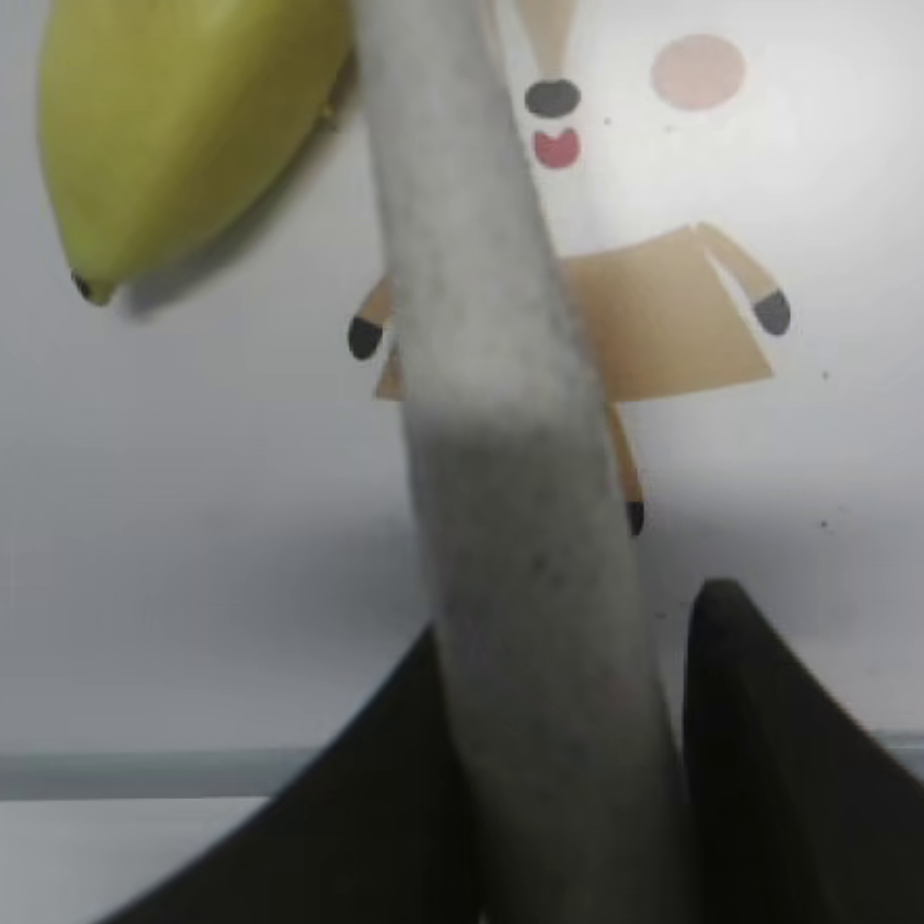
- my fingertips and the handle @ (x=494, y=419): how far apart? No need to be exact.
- 2in.
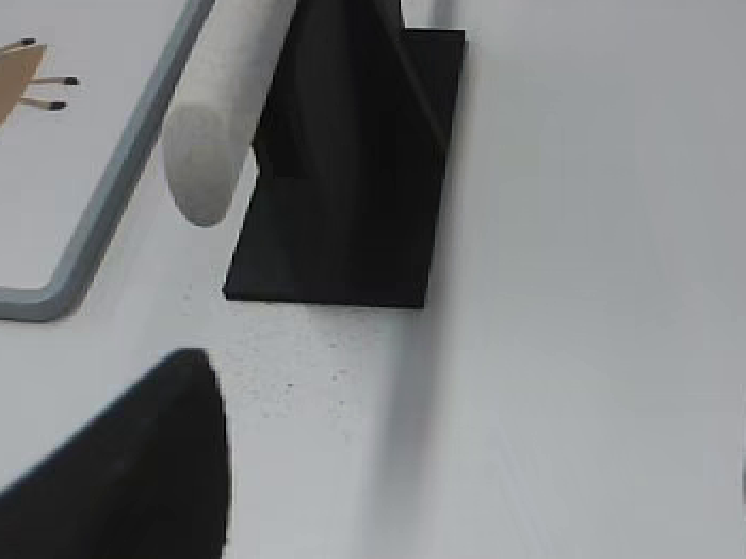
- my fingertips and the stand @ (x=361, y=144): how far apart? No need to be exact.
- 12in.
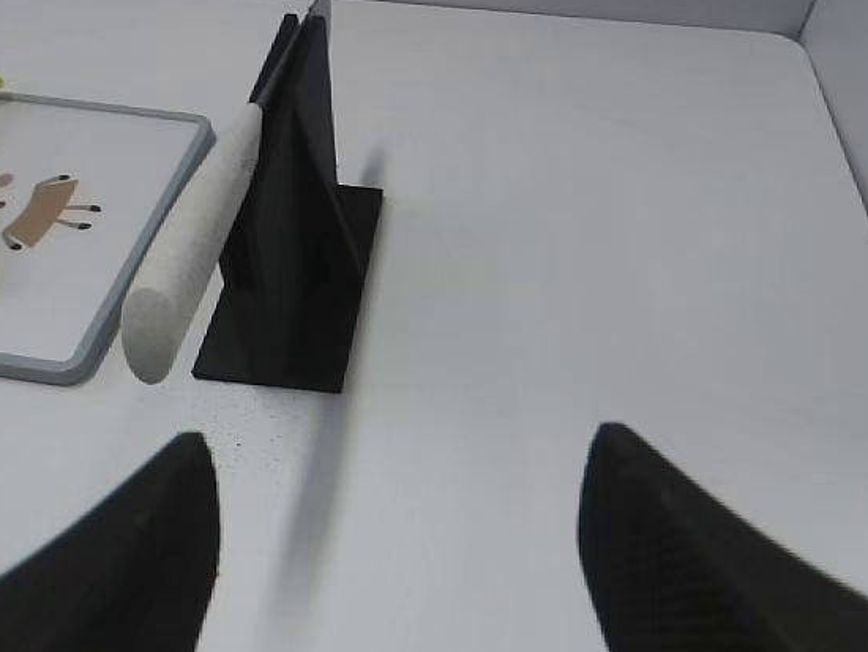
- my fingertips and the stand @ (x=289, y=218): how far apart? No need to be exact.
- 11in.
